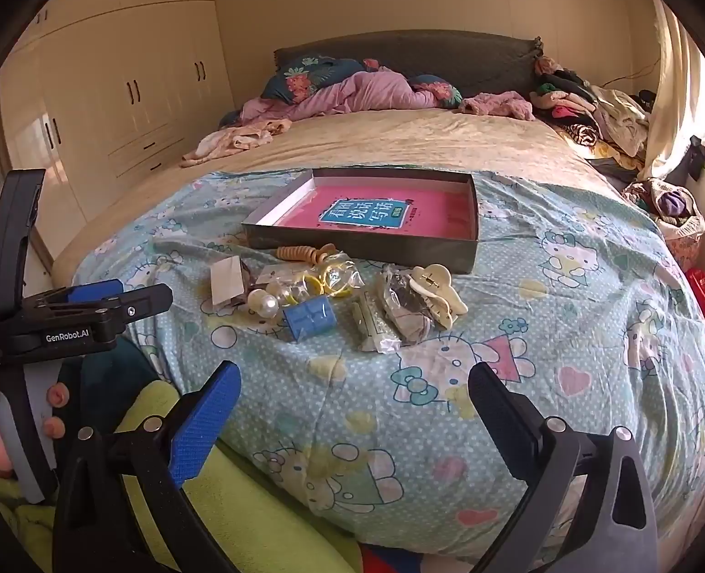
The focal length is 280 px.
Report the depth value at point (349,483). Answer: About 7.1in.
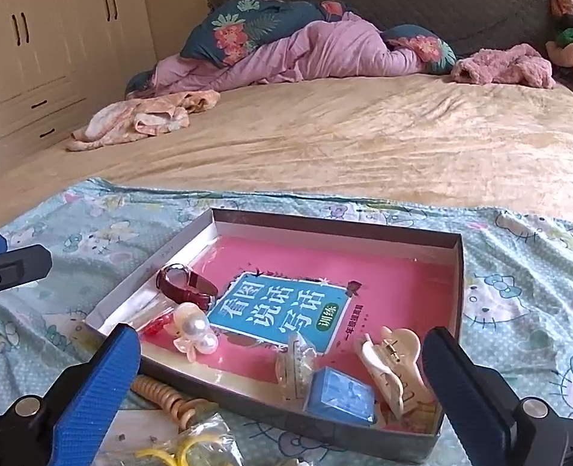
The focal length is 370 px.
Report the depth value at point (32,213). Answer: About 24.0in.
